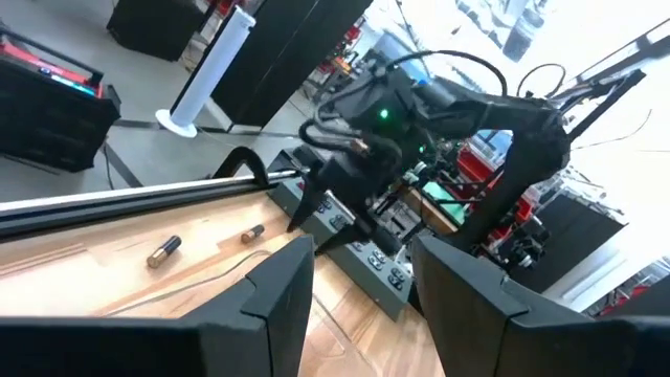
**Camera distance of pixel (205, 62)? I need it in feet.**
About 7.3 feet.

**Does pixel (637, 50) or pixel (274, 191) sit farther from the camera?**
Pixel (637, 50).

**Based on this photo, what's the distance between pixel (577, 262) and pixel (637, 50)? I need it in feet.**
About 9.2 feet.

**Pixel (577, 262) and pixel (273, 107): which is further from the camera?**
Pixel (577, 262).

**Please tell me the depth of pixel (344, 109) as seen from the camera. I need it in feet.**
About 1.2 feet.

